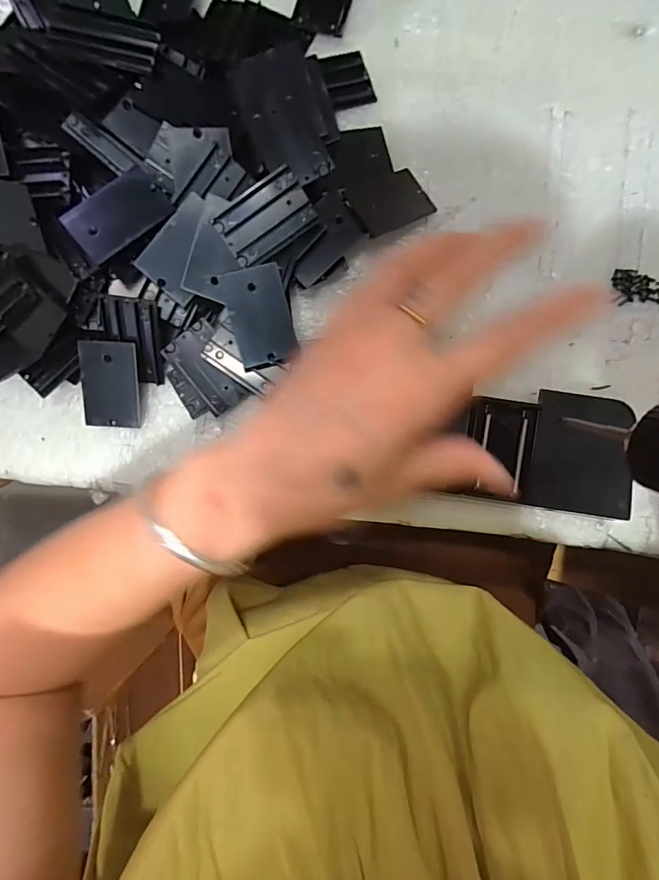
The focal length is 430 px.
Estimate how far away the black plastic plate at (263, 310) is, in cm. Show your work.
Endpoints: (247, 268), (273, 366)
True size ~ 6.1 cm
Size in the image = sqrt((273 - 247)**2 + (366 - 268)**2) = 101 px
Depth = focal length * true size / size in the image = 430 * 6.1 / 101 = 26.0 cm
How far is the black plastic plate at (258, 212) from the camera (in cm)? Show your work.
Endpoints: (227, 245), (304, 190)
True size ~ 5.5 cm
Size in the image = sqrt((304 - 227)**2 + (245 - 190)**2) = 95 px
Depth = focal length * true size / size in the image = 430 * 5.5 / 95 = 24.9 cm
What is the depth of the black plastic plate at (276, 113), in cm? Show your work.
Endpoints: (261, 52), (313, 182)
True size ~ 8.2 cm
Size in the image = sqrt((313 - 261)**2 + (182 - 52)**2) = 140 px
Depth = focal length * true size / size in the image = 430 * 8.2 / 140 = 25.2 cm
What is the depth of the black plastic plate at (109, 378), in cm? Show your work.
Endpoints: (107, 340), (114, 427)
True size ~ 5.6 cm
Size in the image = sqrt((114 - 107)**2 + (427 - 340)**2) = 87 px
Depth = focal length * true size / size in the image = 430 * 5.6 / 87 = 27.7 cm
